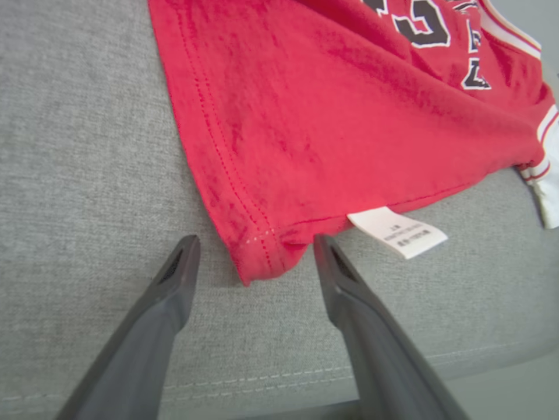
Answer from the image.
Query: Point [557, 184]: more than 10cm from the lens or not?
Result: yes
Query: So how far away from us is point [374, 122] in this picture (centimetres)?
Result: 16.8cm or so.
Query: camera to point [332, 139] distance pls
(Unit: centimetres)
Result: I'd say 15.2cm.
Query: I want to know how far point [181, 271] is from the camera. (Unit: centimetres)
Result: It's about 8.4cm away.
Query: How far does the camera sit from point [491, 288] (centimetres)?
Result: I'd estimate 19.7cm.
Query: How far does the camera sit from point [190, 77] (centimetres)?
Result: 12.3cm or so.
